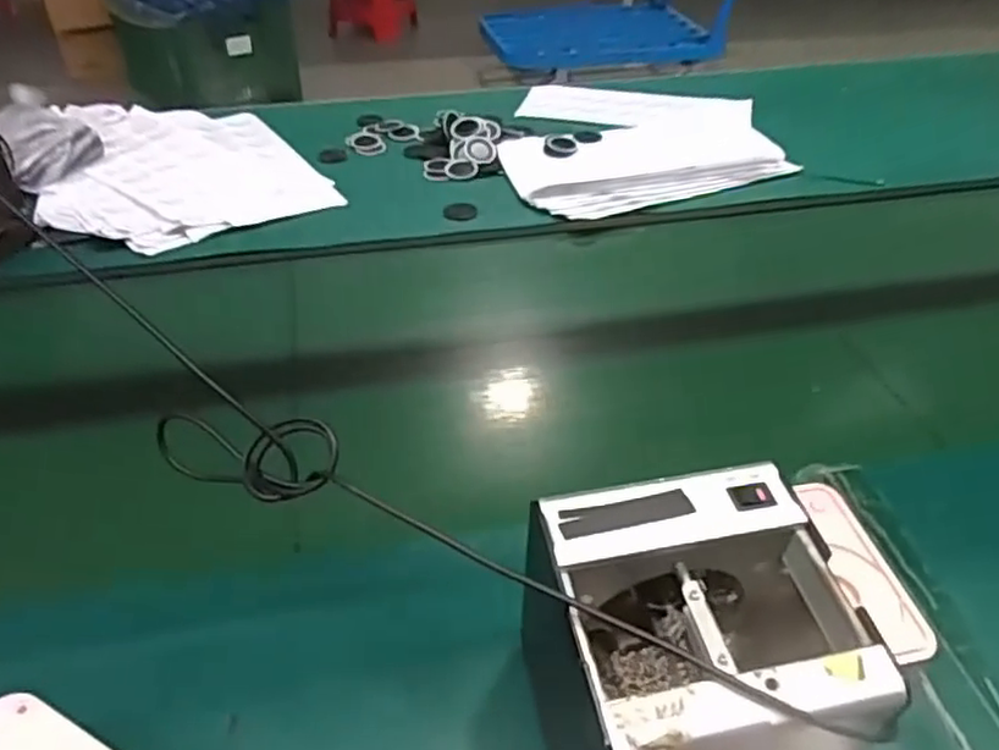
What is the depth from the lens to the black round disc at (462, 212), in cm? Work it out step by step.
Opposite edges: (442, 212), (478, 212)
Real size across the line of sight ≈ 4.1 cm
Size in the image = 478 - 442 = 36 px
Focal length ≈ 770 px
Depth = focal length × real size / size in the image = 770 × 4.1 / 36 = 87.7 cm
